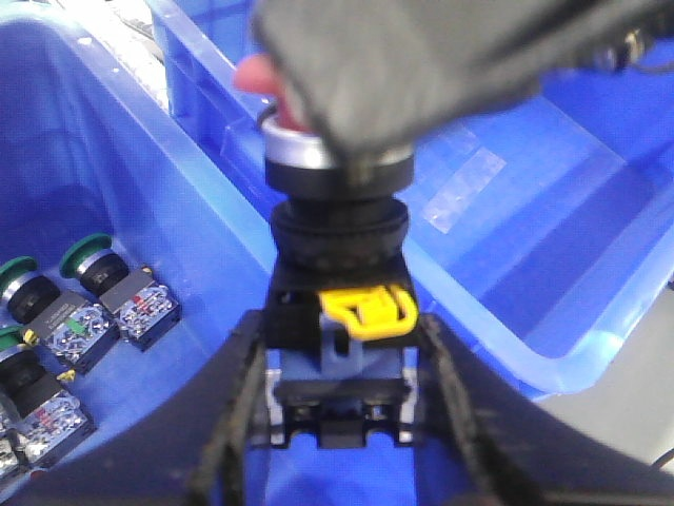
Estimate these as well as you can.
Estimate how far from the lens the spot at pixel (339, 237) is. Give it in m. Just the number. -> 0.103
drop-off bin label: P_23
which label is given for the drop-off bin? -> P_23
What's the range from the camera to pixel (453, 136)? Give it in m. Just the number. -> 0.541
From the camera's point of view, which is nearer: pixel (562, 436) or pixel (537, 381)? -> pixel (562, 436)
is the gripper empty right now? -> no, it's holding something
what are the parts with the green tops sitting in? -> they're lying in a blue plastic bin.
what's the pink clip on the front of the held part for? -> the clip on the front of the held part is actually yellow, not pink.
